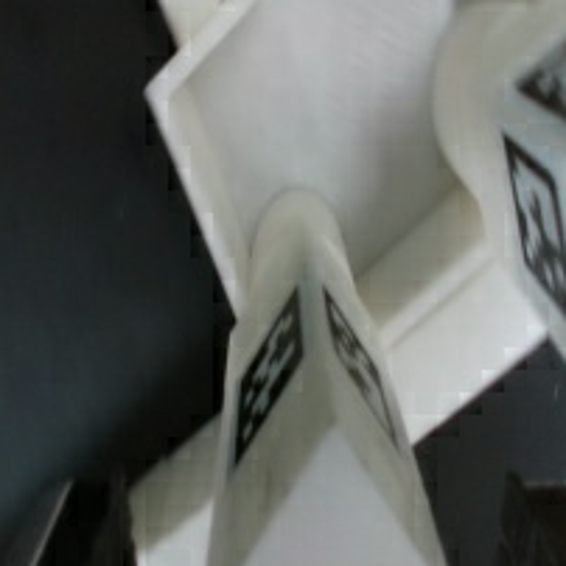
<question>Is the camera closer to point (200, 113) than to the upright post at (318, 388)? Answer yes or no.</question>
<answer>no</answer>
<question>How far is point (343, 452) from the upright post at (318, 388) in cm?</question>
<answer>1.1cm</answer>
<question>point (530, 424) or point (259, 12) nearer to camera</question>
<answer>point (259, 12)</answer>
<question>Relative to point (292, 416), how far back does point (68, 60) sit in cm?</question>
<answer>6.1cm</answer>
<question>Who's closer to the camera, point (242, 82) or point (343, 452)?</question>
<answer>point (343, 452)</answer>
